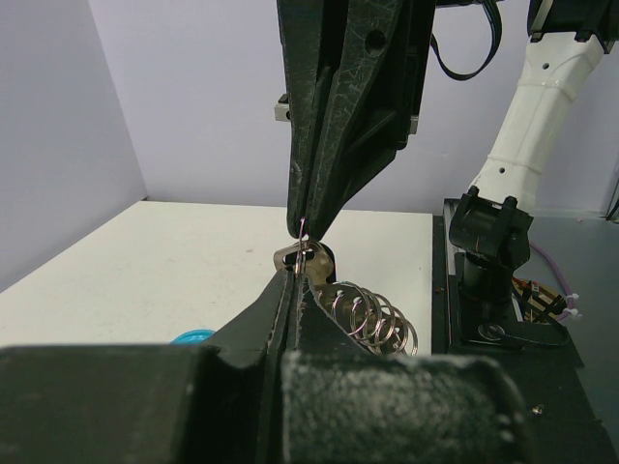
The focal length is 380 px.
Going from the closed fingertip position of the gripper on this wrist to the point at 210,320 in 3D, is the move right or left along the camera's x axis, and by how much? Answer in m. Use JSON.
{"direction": "left", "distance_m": 0.133}

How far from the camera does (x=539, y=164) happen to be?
42.7 cm

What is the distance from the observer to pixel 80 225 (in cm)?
80.2

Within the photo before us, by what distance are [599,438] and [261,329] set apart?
0.419 metres

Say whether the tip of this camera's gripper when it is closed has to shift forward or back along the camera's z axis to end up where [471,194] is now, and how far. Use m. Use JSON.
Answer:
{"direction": "forward", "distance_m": 0.309}

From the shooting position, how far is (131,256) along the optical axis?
70.9 centimetres

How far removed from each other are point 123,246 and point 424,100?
0.646m

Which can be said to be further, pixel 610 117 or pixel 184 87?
pixel 184 87

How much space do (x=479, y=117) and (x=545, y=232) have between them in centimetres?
23.9

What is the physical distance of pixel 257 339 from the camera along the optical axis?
0.082 m

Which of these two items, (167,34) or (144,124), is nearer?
(167,34)

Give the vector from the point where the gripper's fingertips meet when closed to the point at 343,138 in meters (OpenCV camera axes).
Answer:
(0.019, -0.056, 0.003)

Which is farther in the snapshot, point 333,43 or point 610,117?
point 610,117

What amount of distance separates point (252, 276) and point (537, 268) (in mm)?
449

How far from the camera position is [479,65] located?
0.656 m

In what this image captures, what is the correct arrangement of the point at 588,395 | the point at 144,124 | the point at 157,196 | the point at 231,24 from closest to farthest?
the point at 588,395, the point at 231,24, the point at 144,124, the point at 157,196

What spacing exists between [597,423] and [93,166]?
0.939 m

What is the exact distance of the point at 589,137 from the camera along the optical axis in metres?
0.654

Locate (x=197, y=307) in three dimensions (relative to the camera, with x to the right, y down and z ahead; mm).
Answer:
(-163, 106, 565)

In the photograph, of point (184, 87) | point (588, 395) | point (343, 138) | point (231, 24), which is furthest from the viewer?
point (184, 87)

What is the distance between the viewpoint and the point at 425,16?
166 mm

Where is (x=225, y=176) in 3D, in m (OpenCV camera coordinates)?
(-0.195, -0.143, 0.908)

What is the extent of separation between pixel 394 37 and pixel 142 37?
0.823 m

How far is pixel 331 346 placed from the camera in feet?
0.256

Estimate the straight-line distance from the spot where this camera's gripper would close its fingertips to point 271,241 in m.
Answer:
0.573

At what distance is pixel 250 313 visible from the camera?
0.325 ft

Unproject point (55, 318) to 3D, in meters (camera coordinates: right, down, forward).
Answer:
(-0.381, 0.124, 0.569)
